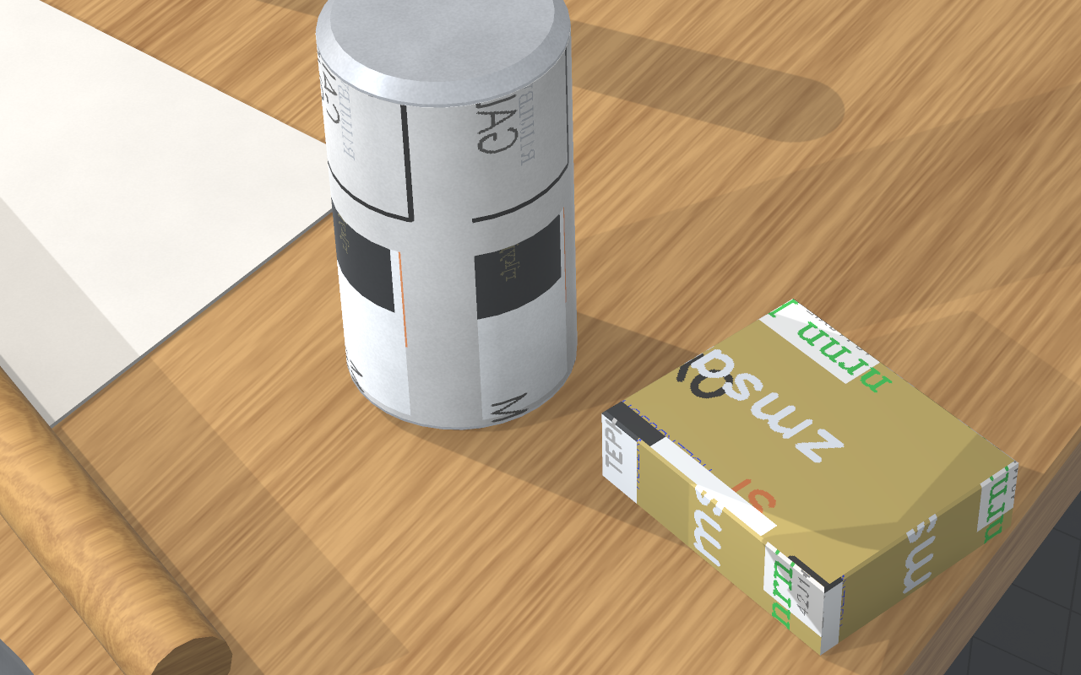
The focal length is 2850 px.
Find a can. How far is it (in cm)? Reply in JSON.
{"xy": [452, 202], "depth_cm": 73.4}
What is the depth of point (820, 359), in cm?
77.6
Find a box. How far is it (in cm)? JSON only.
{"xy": [808, 473], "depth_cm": 74.4}
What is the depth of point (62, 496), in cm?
74.2
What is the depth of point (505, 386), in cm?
78.2
